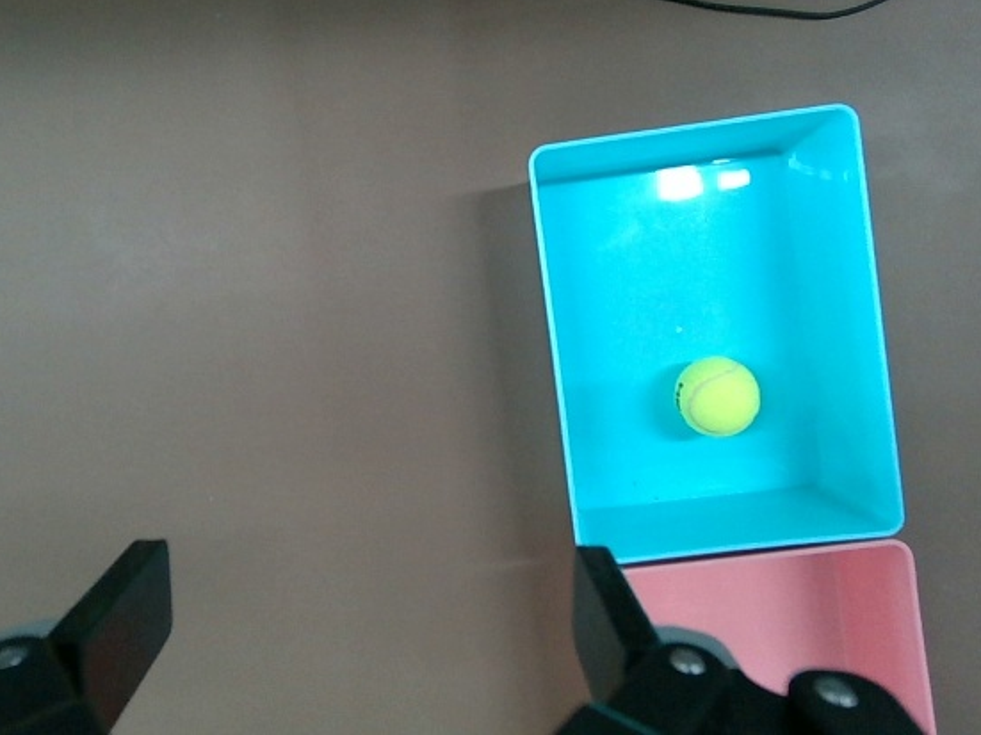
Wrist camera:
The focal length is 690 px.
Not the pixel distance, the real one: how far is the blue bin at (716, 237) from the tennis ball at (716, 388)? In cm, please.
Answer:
14cm
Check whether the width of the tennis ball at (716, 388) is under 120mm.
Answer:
Yes
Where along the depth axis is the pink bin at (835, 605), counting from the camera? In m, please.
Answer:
0.60m
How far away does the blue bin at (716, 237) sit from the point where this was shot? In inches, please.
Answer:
24in
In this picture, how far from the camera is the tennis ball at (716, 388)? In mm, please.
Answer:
549mm
